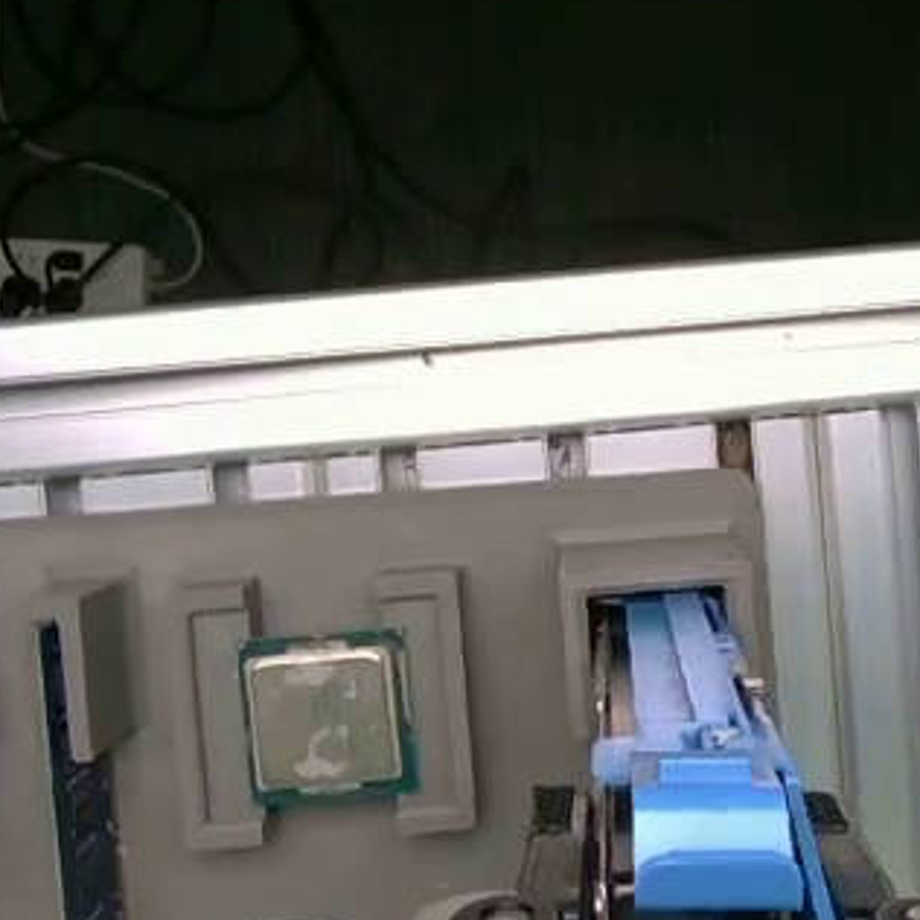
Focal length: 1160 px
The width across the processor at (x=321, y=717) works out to 37 millimetres.
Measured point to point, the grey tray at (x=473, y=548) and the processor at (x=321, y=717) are 50 millimetres apart.
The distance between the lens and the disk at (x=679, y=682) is 178 millimetres.
